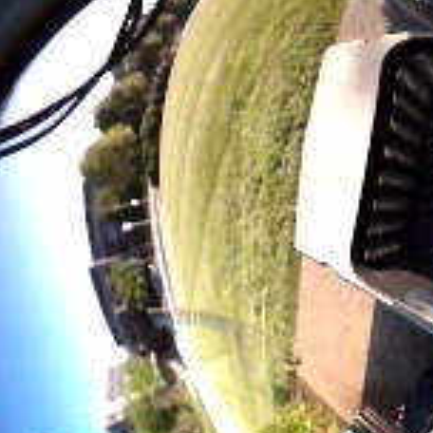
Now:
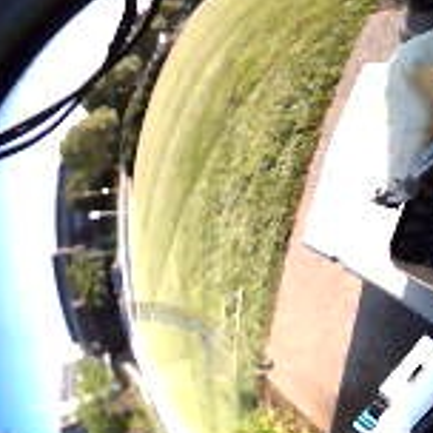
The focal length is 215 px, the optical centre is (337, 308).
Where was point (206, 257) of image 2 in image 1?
[232, 260]
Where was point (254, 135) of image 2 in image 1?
[259, 136]
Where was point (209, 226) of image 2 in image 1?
[231, 230]
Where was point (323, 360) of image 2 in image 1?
[345, 357]
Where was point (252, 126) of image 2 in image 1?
[255, 128]
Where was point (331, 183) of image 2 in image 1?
[310, 184]
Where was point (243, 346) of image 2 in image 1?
[272, 343]
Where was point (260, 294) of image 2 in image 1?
[283, 294]
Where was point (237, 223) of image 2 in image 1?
[255, 225]
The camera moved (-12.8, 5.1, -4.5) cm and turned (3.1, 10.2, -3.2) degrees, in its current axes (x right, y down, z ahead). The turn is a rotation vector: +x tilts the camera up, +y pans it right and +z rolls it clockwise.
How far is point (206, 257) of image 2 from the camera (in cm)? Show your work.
Match in image 1: (232, 260)
Lens distortion: too large to triangulate
Depth ≈ 223.4 cm
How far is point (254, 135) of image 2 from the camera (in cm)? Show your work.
Match in image 1: (259, 136)
Lens distortion: too large to triangulate
Depth ≈ 136.1 cm
